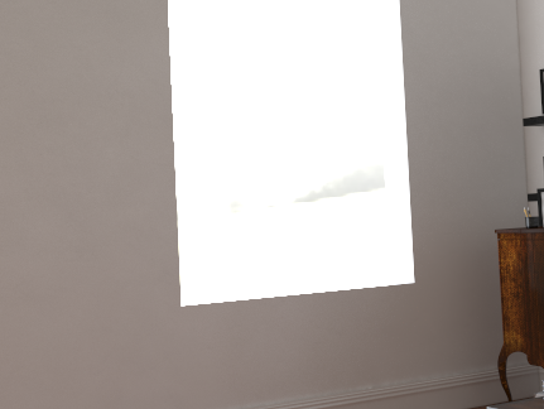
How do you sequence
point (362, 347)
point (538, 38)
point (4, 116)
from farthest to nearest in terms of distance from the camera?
point (538, 38) > point (362, 347) > point (4, 116)

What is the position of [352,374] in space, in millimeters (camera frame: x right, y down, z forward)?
(516, 1077, 7151)

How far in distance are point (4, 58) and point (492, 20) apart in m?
3.38

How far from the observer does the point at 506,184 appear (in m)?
7.76

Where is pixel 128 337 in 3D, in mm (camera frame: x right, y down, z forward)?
(-797, 746, 6503)

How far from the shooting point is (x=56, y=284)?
6.33 meters

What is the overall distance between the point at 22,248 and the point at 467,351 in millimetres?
3057

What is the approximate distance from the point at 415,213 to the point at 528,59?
4.71 feet

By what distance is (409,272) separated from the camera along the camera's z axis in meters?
7.43

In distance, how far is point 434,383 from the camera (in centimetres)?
741

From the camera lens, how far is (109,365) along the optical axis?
254 inches

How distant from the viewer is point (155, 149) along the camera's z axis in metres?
6.61

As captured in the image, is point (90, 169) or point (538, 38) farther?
point (538, 38)

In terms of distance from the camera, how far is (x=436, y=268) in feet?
24.5

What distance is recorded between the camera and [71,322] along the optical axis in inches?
251

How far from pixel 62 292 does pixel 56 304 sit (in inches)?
3.0

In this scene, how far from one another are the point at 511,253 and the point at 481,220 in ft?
2.14

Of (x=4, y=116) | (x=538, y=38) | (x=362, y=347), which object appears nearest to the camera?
(x=4, y=116)

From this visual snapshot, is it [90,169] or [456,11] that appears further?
[456,11]

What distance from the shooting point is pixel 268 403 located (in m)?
6.88

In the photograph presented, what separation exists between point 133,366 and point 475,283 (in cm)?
245

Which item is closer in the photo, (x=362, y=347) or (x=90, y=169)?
(x=90, y=169)

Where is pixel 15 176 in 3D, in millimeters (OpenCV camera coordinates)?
(-1363, -158, 6253)
